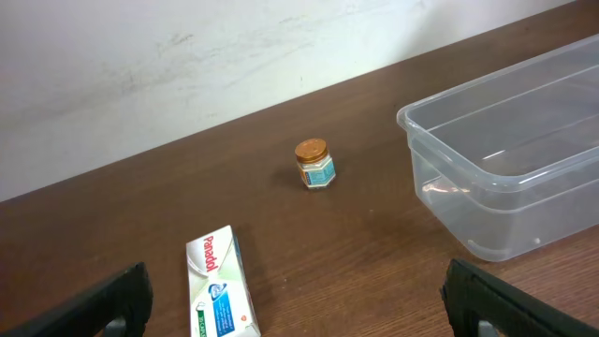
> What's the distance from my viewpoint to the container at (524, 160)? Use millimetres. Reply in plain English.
The z-distance from the camera to the container at (524, 160) is 330 millimetres.
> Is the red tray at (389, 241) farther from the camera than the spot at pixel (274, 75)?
This photo doesn't show any red tray.
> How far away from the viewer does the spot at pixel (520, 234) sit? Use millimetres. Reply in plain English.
Measured from the camera, the spot at pixel (520, 234) is 231 millimetres away.
